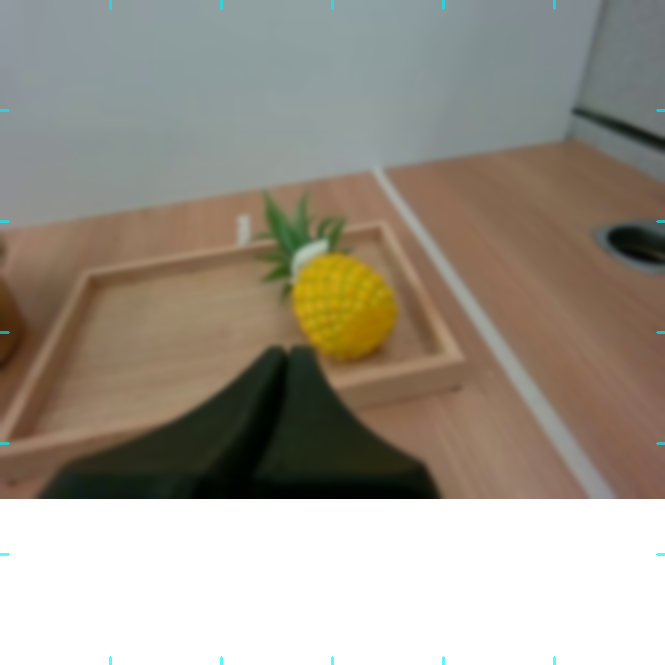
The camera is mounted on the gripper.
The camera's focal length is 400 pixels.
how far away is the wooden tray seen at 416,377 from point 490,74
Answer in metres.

0.383 m

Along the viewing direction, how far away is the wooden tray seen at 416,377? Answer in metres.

0.230 m

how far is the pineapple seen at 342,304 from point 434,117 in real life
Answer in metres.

0.331 m

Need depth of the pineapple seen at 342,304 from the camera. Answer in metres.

0.226 m

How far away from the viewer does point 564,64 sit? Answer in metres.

0.472 m

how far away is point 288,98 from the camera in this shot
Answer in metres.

0.427 m

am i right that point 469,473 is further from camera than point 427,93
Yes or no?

No

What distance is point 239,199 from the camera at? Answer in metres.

0.464 m

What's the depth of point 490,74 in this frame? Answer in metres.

0.459 m

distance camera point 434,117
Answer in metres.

0.474 m

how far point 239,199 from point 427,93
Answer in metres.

0.246 m

